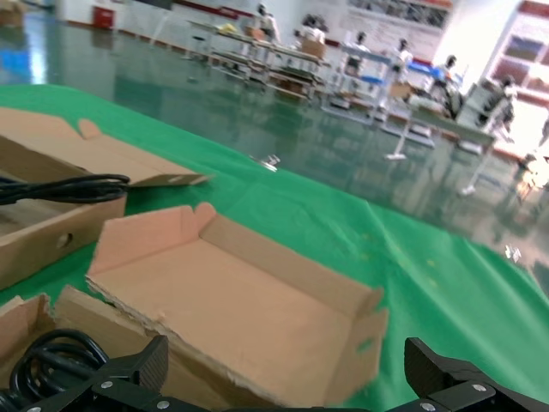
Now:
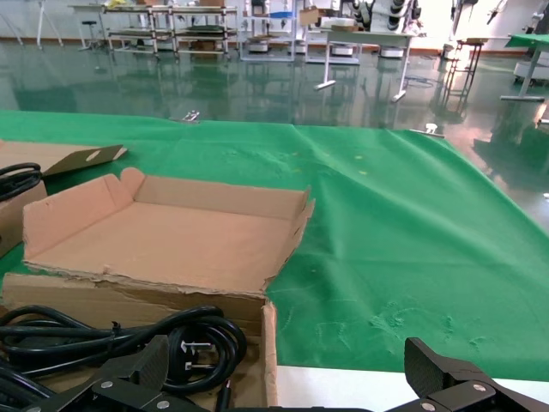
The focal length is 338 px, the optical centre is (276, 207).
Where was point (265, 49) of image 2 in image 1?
[346, 106]
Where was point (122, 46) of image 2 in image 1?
[218, 65]
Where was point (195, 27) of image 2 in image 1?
[289, 68]
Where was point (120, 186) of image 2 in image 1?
[192, 220]
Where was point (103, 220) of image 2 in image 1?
[166, 250]
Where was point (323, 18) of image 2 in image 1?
[413, 95]
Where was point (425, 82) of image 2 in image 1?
[496, 185]
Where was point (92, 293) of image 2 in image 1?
[138, 339]
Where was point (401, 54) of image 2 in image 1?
[479, 150]
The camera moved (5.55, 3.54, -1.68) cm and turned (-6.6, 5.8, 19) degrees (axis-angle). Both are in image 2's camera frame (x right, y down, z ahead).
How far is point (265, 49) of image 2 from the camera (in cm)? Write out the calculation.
Match in image 1: (346, 106)
Lens distortion: small
With the camera's turn undone = (346, 106) rotated by (6.6, -5.8, -19) degrees = (270, 51)
Disparity in x = 270 - 265 = 5 px, too small to triangulate
Estimated depth ≈ 355.0 cm
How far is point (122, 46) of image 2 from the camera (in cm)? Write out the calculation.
Match in image 1: (218, 65)
Lens distortion: small
With the camera's turn undone = (218, 65) rotated by (6.6, -5.8, -19) degrees = (124, 48)
Disparity in x = 124 - 122 = 2 px, too small to triangulate
Estimated depth ≈ 369.3 cm
